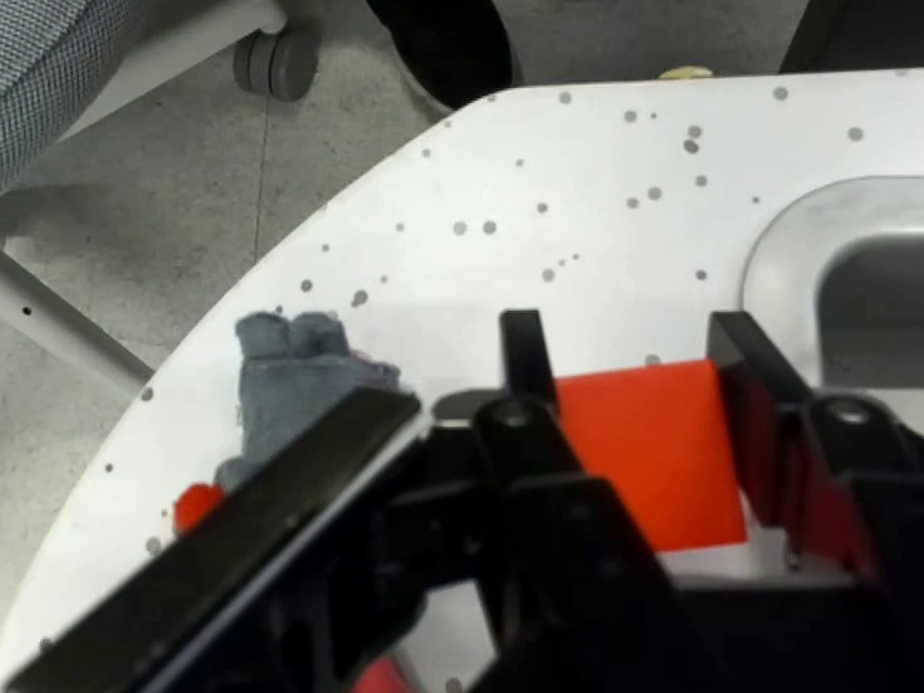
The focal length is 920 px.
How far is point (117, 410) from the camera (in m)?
0.789
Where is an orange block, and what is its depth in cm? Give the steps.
Pixel: (641, 415)
Opposite edges: (634, 369), (667, 550)
Apparent size = √((667 - 634)² + (550 - 369)²) = 184 px
Actual size ≈ 3.1 cm
Depth = focal length · actual size / apparent size = 920 · 3.1 / 184 = 15.5 cm
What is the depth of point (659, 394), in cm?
16.3
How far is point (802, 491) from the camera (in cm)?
12.9
